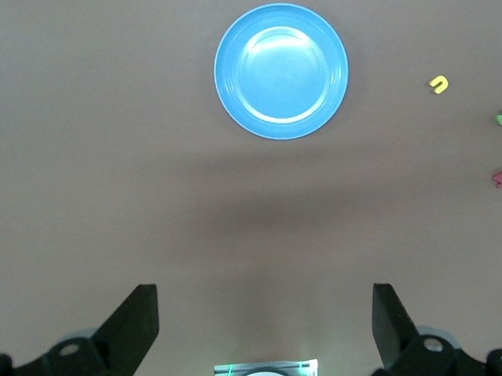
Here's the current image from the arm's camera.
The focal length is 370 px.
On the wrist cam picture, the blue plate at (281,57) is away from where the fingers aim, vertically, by seven inches up.
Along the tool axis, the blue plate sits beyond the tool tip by sixteen inches.
